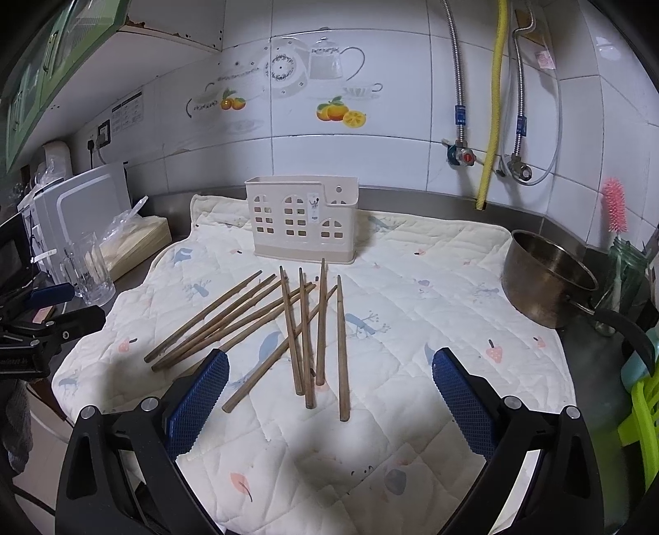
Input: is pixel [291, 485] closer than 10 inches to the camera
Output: yep
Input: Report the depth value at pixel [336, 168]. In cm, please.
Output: 49.5 centimeters
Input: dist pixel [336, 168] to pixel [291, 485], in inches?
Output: 20.7 inches
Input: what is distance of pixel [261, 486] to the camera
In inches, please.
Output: 5.6 inches
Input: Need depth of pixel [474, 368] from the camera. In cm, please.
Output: 23.7 centimeters
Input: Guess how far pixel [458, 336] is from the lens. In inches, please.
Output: 11.2 inches
